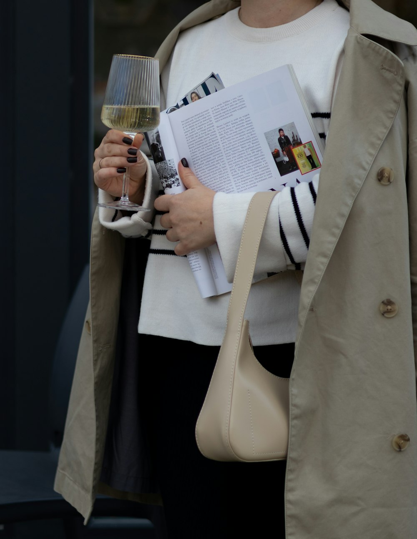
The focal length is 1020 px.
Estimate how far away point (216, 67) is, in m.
1.563
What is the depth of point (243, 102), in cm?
146.6
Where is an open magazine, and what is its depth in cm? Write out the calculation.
Position in the image: (237, 147)
Endpoints: (189, 259), (287, 65)
Size in the image = √((287 − 189)² + (259 − 65)²) = 217 px
Physical size ≈ 31.6 cm
Depth = focal length × physical size / size in the image = 1020 × 31.6 / 217 = 148.5 cm
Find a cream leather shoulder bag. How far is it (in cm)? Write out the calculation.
Position in the image: (242, 377)
Endpoints: (242, 461), (255, 193)
Size in the image = √((255 − 242)² + (461 − 193)²) = 268 px
Physical size ≈ 35.4 cm
Depth = focal length × physical size / size in the image = 1020 × 35.4 / 268 = 134.7 cm
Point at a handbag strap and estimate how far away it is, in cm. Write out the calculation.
Position in the image: (247, 256)
Endpoints: (229, 329), (262, 191)
Size in the image = √((262 − 229)² + (329 − 191)²) = 142 px
Physical size ≈ 19.3 cm
Depth = focal length × physical size / size in the image = 1020 × 19.3 / 142 = 138.6 cm
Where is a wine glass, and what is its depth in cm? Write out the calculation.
Position in the image: (131, 106)
Endpoints: (123, 209), (134, 56)
Size in the image = √((134 − 123)² + (209 − 56)²) = 153 px
Physical size ≈ 22.5 cm
Depth = focal length × physical size / size in the image = 1020 × 22.5 / 153 = 150.0 cm
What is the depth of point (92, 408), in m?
1.678
